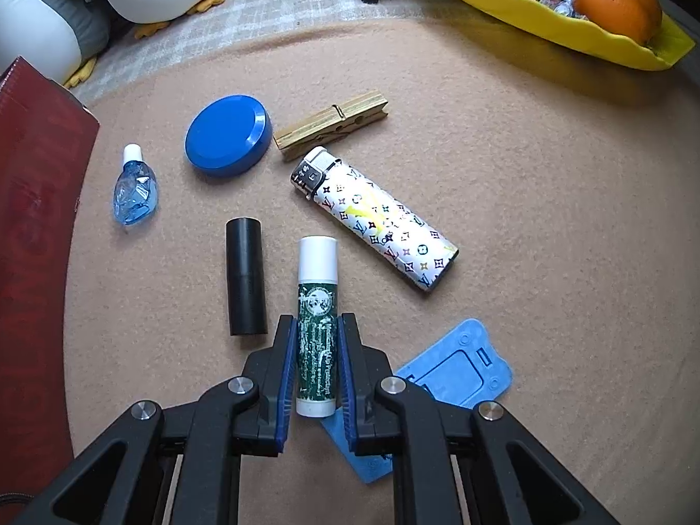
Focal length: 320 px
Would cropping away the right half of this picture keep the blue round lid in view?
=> Yes
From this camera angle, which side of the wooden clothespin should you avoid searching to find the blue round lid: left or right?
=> Right
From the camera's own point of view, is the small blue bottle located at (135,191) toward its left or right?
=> Left
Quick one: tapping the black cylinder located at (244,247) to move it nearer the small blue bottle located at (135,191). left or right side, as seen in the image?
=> Right
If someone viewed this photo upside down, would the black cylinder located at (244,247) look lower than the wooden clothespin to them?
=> No
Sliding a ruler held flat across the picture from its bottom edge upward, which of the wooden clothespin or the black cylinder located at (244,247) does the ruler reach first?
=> The black cylinder
